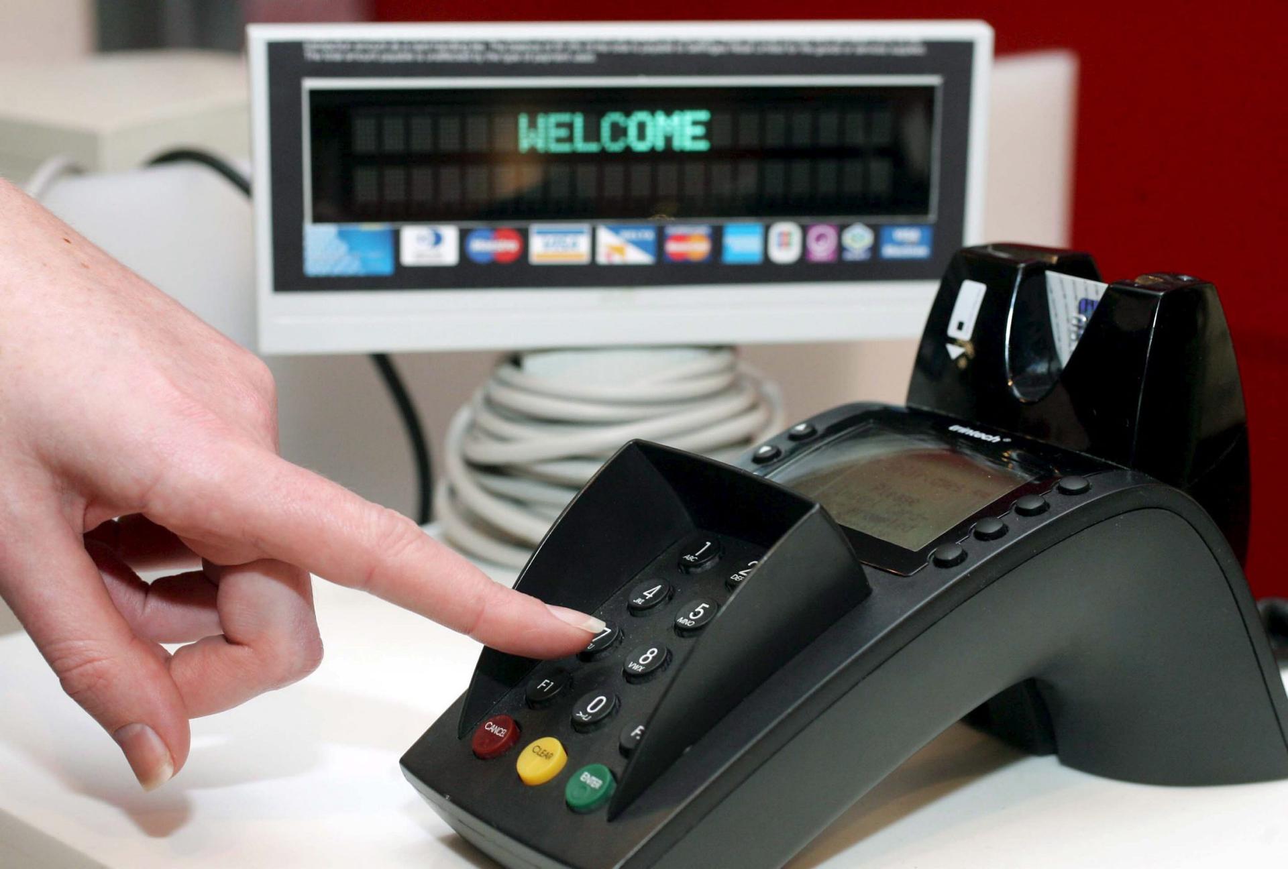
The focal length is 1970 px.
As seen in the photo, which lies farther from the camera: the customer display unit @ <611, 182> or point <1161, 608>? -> customer display unit @ <611, 182>
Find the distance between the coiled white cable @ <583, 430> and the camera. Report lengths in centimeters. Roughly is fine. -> 68
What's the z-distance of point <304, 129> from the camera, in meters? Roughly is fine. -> 0.65
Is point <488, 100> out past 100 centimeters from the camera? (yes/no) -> No
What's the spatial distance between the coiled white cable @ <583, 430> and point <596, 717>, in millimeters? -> 219
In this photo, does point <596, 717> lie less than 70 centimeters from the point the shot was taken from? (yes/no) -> Yes
